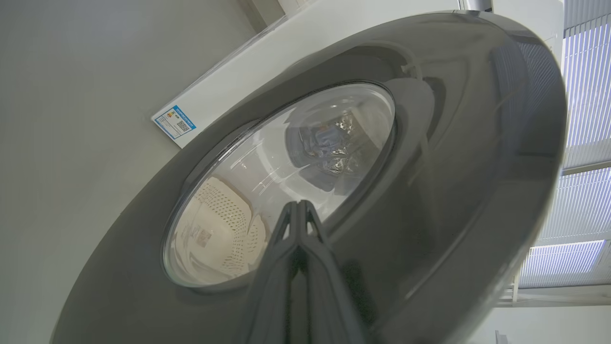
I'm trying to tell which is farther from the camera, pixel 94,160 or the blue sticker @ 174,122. blue sticker @ 174,122
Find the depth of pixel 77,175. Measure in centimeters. 45.2
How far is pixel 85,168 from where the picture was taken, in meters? 0.466
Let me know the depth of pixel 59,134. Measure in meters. 0.440
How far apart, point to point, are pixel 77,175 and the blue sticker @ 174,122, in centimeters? 21.9
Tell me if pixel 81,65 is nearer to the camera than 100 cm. Yes.
